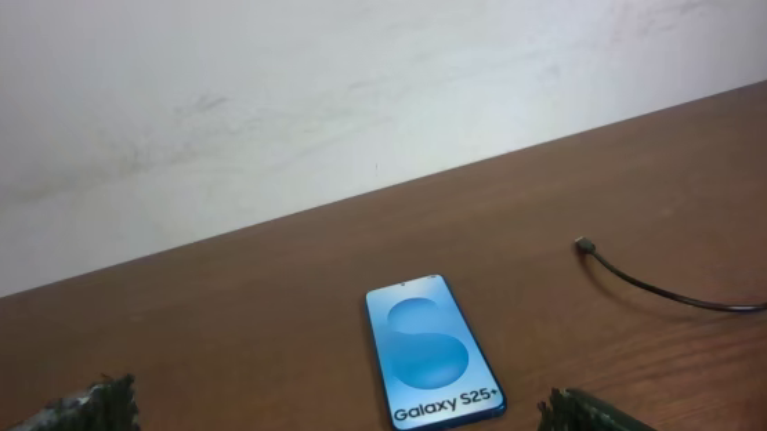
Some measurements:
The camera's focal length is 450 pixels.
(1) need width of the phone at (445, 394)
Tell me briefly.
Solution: Measured across, the phone at (445, 394) comes to 72mm.
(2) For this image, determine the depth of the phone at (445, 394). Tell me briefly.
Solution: The phone at (445, 394) has a depth from the camera of 299mm.
